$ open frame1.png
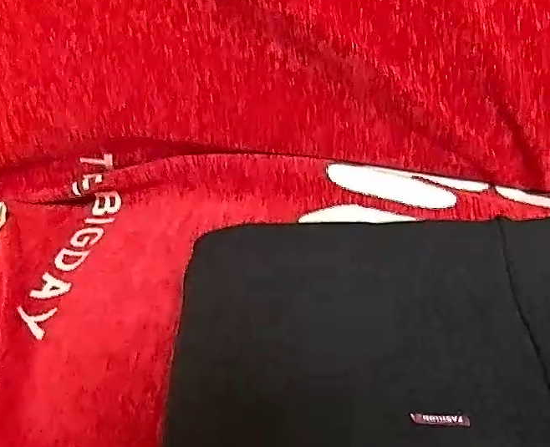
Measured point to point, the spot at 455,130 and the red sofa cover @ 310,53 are 12.6 cm apart.
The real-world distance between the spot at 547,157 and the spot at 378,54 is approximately 16.5 cm.
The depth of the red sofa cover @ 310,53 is 36.4 cm.
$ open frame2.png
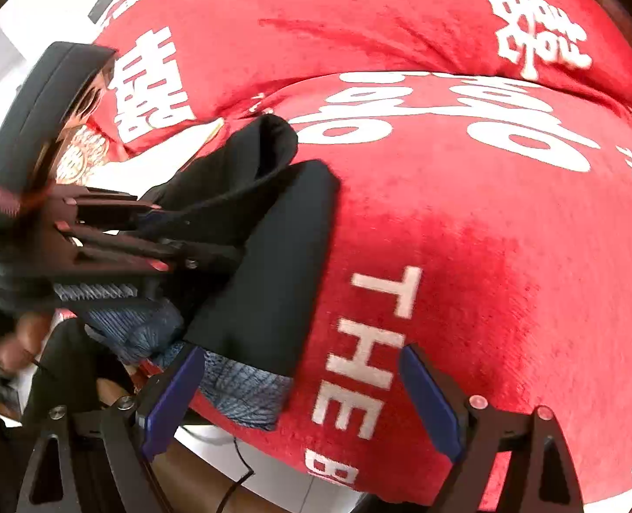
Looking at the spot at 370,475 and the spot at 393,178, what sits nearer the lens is the spot at 370,475.
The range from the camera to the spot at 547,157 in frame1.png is 38.7 cm.
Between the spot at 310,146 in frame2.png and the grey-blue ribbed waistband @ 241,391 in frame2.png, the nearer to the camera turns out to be the grey-blue ribbed waistband @ 241,391 in frame2.png.
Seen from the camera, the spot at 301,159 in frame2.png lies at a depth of 22.1 cm.
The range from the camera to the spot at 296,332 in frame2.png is 14.7 cm.
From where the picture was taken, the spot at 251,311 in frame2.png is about 13.9 cm away.
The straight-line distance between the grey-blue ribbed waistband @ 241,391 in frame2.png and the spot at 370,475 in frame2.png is 9.3 cm.
